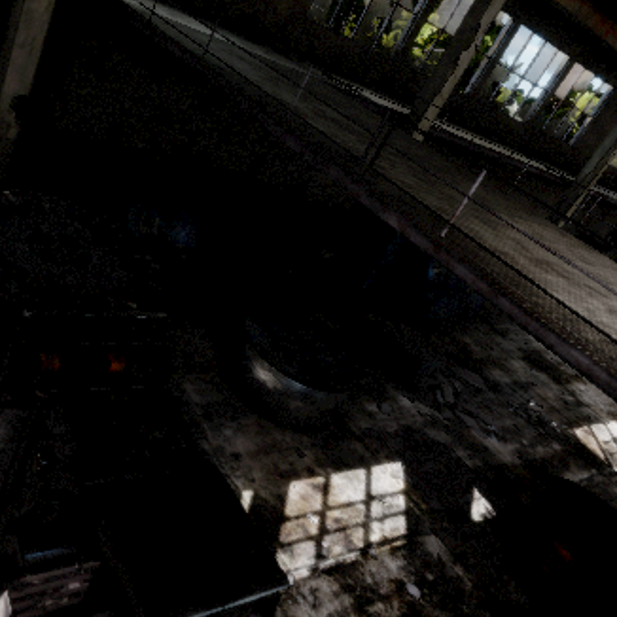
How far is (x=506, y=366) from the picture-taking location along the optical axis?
16.2 meters

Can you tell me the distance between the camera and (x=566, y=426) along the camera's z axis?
1477 cm

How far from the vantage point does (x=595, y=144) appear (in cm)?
2799

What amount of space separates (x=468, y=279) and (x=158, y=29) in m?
6.49

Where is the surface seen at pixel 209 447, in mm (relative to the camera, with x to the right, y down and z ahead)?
(-1370, 1842, 7974)

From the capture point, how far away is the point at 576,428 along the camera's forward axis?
15.0 m

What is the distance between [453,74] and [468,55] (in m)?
0.53

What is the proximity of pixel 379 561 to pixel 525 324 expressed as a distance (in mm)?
4160

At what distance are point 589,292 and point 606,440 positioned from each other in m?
10.1

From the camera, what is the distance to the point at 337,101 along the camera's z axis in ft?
37.3

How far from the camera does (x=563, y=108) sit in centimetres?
4232

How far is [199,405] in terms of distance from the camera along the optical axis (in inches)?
337

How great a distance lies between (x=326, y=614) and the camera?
22.2 feet

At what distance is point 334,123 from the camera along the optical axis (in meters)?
8.60

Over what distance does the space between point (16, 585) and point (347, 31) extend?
26.9m

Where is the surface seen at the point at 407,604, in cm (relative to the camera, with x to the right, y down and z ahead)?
(110, 351, 755)

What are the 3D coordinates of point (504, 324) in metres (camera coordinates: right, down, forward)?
(5.62, 0.45, 19.24)
